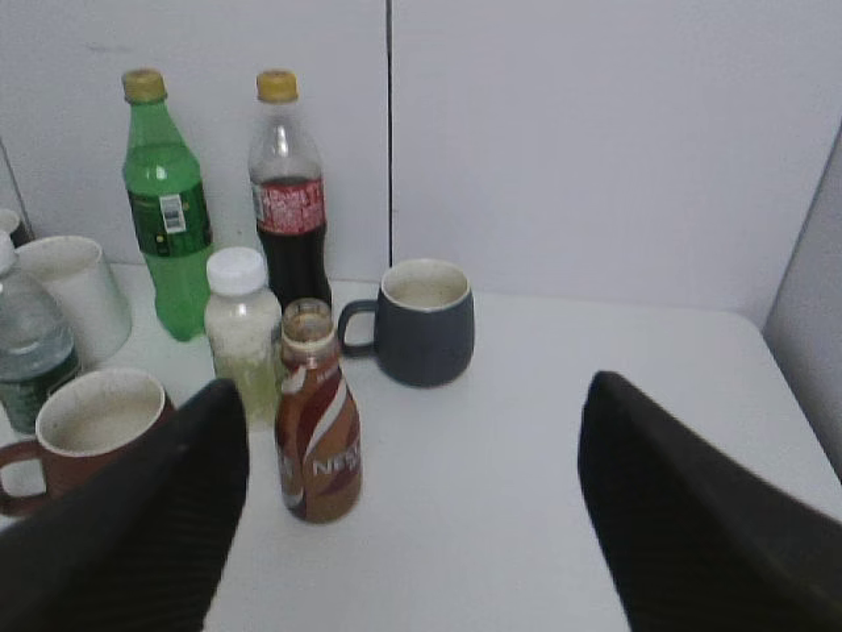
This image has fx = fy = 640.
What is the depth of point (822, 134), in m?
0.554
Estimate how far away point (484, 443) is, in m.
0.506
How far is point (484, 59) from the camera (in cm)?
54.8
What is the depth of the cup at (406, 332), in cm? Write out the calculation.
True span ≈ 10.7 cm
Edge pixels: (406, 261), (406, 383)
Apparent span = 383 − 261 = 122 px
Distance from the camera = focal length × true span / apparent span = 640 × 10.7 / 122 = 56.1 cm
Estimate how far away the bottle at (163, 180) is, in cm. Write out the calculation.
True span ≈ 23.2 cm
Edge pixels: (139, 70), (197, 334)
Apparent span = √((197 − 139)² + (334 − 70)²) = 270 px
Distance from the camera = focal length × true span / apparent span = 640 × 23.2 / 270 = 55.0 cm
